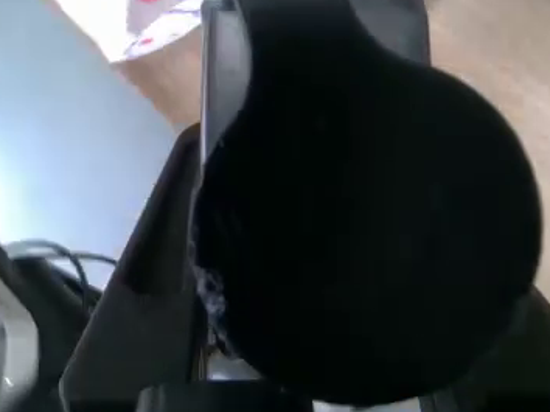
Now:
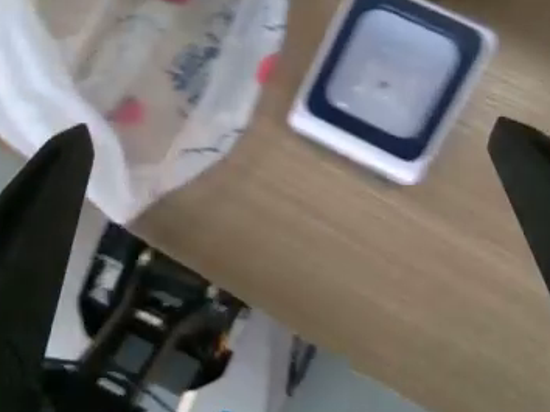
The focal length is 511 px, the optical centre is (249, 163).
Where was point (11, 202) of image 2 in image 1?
on the gripper
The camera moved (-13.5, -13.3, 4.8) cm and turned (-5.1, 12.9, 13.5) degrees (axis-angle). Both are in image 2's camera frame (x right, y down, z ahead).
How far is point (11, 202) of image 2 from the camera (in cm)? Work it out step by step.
In image 1: it moves with the camera, so can't triangulate
Depth by eye ~ 9.7 cm
